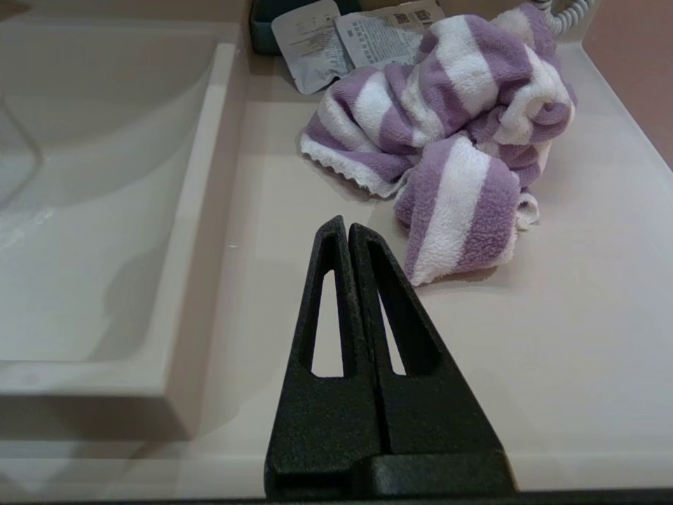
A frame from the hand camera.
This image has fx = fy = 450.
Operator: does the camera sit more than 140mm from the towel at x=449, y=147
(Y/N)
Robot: Y
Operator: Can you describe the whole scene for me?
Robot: A white counter has a white basin on its left side and a crumpled striped towel toward the back right. Behind the towel are a couple of small packets with printing on them. The black gripper jaws reach in from the bottom of the view.
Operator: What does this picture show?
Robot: It shows a robot gripper over a white counter with a basin, a crumpled striped towel and some small packets.
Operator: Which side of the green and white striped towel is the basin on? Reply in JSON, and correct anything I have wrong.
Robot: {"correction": "the striped towel is purple and white, not green and white", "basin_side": "left"}
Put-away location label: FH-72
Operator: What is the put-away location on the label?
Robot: The put-away location is FH-72.
